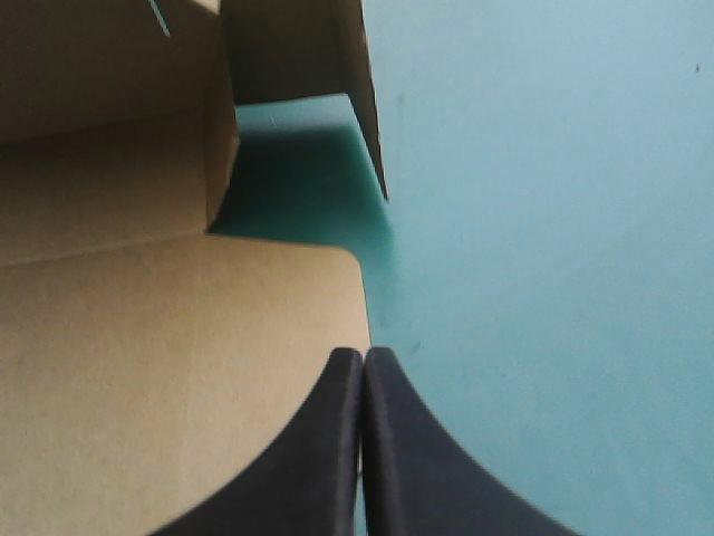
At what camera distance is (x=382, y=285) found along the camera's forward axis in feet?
1.058

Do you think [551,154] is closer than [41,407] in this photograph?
No

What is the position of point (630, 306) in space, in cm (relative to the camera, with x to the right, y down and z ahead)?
(14.9, 3.5, 30.0)

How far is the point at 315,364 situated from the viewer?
11.61 inches

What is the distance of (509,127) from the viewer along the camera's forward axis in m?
0.378

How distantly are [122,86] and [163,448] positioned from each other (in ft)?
0.709

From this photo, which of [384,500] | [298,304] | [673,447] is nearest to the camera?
[384,500]

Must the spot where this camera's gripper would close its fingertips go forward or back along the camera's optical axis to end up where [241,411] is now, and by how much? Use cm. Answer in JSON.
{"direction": "forward", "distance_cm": 16.0}

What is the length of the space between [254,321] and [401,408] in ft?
0.759

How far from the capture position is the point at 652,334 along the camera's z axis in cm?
29.1

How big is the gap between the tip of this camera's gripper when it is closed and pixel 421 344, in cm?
18.3

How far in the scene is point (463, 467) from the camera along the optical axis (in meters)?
0.075

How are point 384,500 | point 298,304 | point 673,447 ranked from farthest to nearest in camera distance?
point 298,304, point 673,447, point 384,500

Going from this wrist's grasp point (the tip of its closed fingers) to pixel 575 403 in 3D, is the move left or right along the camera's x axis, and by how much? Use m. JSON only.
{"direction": "right", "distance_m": 0.108}

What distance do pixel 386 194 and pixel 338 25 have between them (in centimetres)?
10.5

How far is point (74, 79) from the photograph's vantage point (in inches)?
13.04

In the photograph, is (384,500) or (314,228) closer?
(384,500)

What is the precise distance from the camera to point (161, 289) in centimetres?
32.7

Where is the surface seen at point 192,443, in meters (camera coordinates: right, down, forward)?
(-0.081, 0.100, 0.274)

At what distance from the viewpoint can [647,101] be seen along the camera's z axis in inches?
14.85

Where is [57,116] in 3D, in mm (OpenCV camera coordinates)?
(-198, -83, 370)

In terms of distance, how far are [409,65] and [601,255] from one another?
204mm

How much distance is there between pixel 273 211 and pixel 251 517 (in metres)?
0.306

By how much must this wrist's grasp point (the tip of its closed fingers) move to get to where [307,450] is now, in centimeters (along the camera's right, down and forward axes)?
(-0.8, -0.3, -4.4)

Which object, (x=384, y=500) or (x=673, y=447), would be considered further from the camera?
(x=673, y=447)

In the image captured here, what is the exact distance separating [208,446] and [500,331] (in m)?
0.162

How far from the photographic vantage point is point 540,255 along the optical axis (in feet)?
1.058
